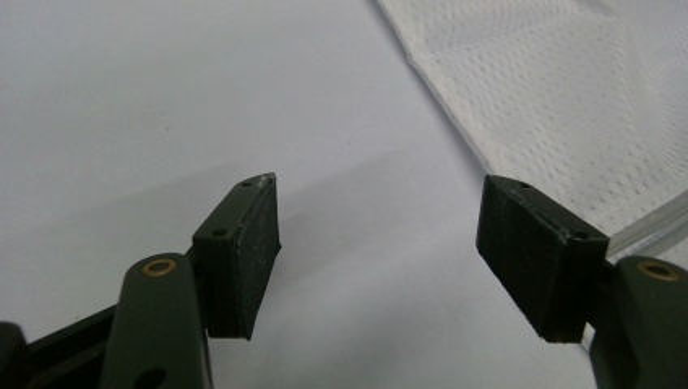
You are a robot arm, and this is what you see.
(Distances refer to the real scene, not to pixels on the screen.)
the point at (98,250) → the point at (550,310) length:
128 mm
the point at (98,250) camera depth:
112 mm
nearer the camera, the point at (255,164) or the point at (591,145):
the point at (255,164)
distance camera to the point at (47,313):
103 mm
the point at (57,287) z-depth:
106 mm
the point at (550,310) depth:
71 mm
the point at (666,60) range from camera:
228 mm
